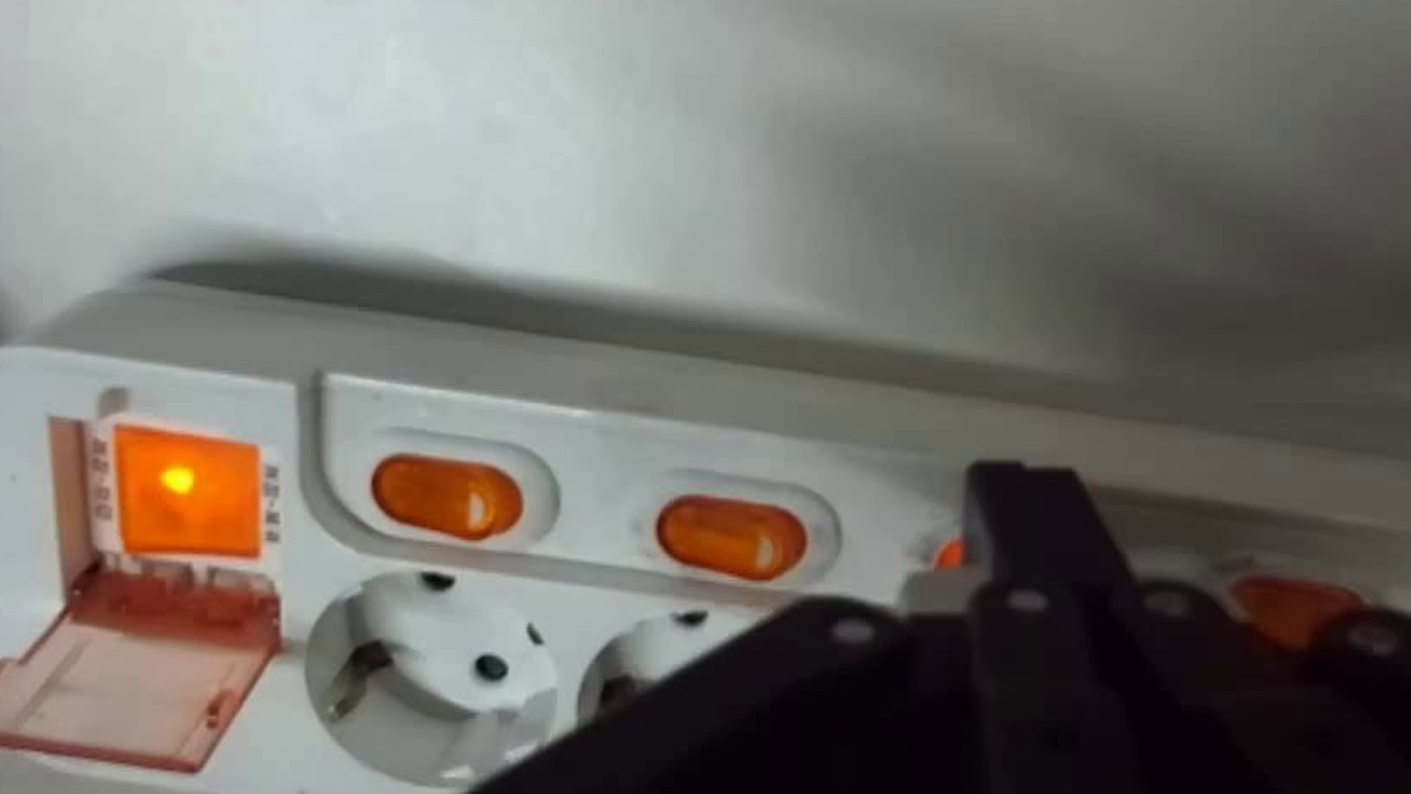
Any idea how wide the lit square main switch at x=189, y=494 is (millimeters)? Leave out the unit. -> 23
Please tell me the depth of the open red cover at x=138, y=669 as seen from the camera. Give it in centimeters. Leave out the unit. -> 18
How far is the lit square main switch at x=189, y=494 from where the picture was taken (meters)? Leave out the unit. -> 0.19
